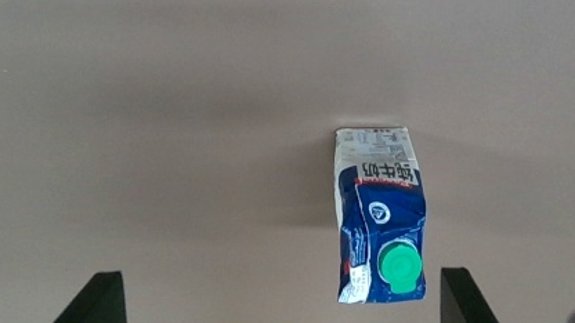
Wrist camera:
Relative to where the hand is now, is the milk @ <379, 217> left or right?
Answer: right
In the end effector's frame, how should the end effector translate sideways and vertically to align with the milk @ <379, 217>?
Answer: right by 0.058 m / down by 0.067 m
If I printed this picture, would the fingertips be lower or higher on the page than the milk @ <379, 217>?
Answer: lower
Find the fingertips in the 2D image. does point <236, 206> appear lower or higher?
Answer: higher
